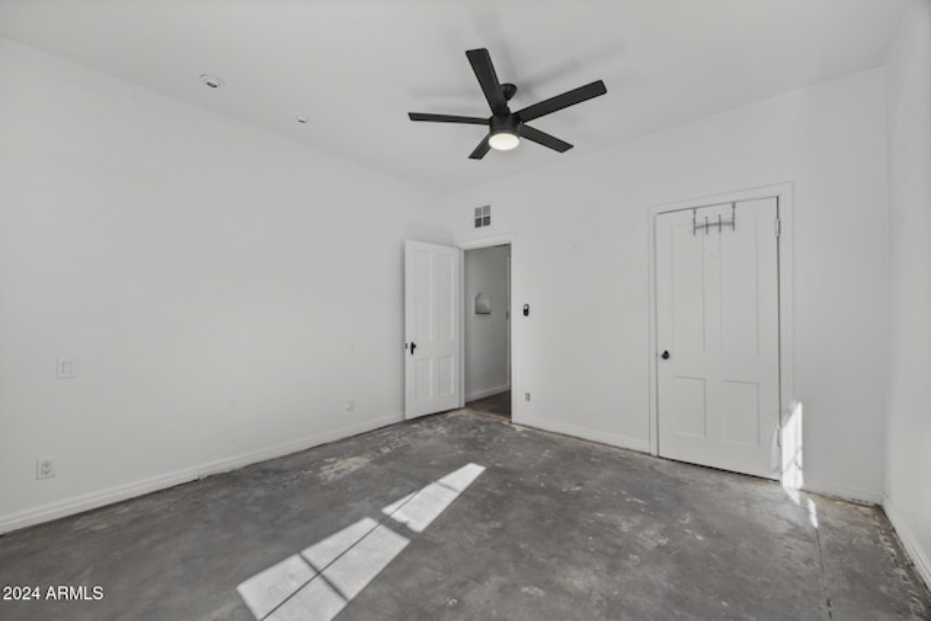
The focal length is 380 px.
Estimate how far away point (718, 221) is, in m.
3.240
